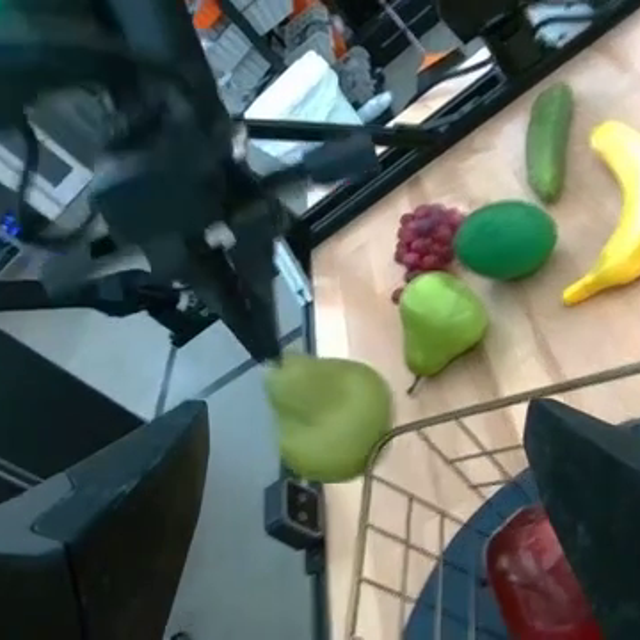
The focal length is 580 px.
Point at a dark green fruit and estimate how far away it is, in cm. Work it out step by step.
Position in the image: (507, 233)
Opposite edges: (456, 240), (555, 240)
Apparent span = 555 − 456 = 99 px
Physical span ≈ 8.1 cm
Depth = focal length × physical span / apparent span = 580 × 8.1 / 99 = 47.5 cm
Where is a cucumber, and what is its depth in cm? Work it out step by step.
Position in the image: (550, 118)
Opposite edges: (526, 140), (568, 145)
Apparent span = √((568 − 526)² + (145 − 140)²) = 42 px
Physical span ≈ 4.0 cm
Depth = focal length × physical span / apparent span = 580 × 4.0 / 42 = 55.2 cm
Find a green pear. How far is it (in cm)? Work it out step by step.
Position in the image: (329, 393)
Opposite edges: (328, 360), (328, 480)
Apparent span = 480 − 360 = 120 px
Physical span ≈ 7.1 cm
Depth = focal length × physical span / apparent span = 580 × 7.1 / 120 = 34.3 cm
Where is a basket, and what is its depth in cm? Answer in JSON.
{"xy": [447, 479], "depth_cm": 44.1}
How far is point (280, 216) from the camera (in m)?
0.294
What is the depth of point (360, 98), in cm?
276.6
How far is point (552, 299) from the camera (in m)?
0.473
